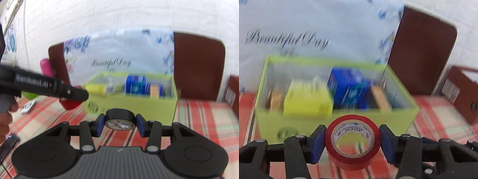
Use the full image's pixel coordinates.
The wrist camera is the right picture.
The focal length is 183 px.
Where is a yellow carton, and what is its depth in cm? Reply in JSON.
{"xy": [306, 102], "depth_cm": 23.4}
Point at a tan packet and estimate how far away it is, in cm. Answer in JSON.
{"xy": [380, 100], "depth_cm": 33.4}
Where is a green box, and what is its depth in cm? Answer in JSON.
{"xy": [310, 122], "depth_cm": 26.7}
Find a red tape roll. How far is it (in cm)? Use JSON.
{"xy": [353, 142], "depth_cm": 32.9}
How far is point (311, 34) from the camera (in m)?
0.35
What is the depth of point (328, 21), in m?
0.35
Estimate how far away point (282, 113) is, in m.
0.24
